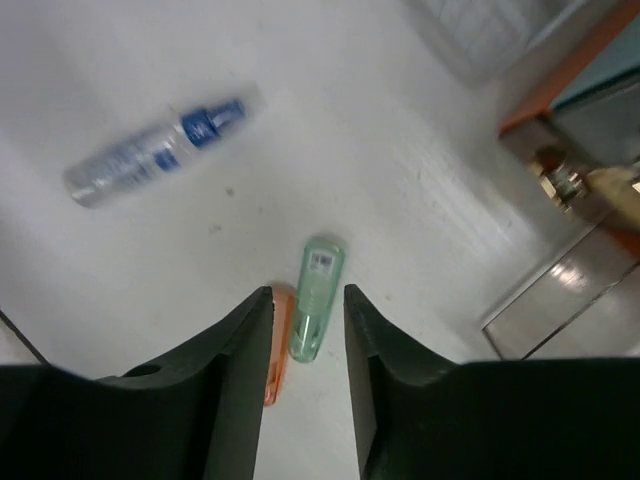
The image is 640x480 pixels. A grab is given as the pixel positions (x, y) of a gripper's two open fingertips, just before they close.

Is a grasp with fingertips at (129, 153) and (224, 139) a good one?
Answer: No

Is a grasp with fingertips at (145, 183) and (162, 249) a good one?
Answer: No

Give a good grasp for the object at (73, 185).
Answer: [[151, 122], [181, 183]]

